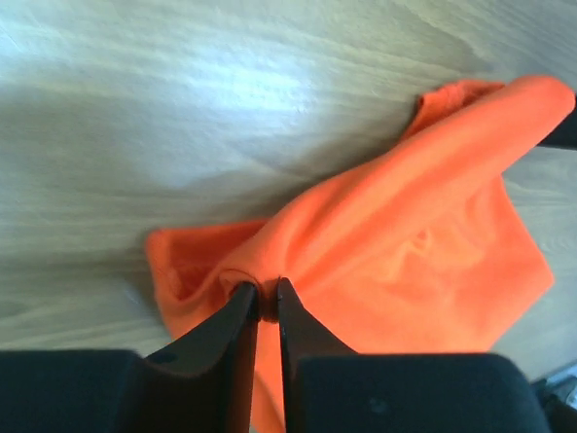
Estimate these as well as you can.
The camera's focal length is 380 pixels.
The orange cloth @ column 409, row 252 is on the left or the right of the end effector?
right

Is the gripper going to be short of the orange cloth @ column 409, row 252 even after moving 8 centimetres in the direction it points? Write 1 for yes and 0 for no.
0

